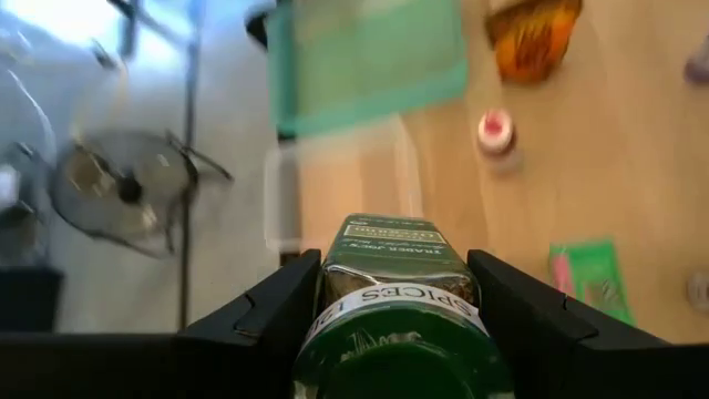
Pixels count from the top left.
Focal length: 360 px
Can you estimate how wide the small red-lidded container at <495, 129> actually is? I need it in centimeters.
Around 3.3 cm, I'd say.
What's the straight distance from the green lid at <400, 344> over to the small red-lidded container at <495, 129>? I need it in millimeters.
Roughly 273 mm.
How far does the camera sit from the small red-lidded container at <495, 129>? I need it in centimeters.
Estimated at 30.1 cm.
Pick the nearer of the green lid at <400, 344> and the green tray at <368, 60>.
The green lid, it seems.
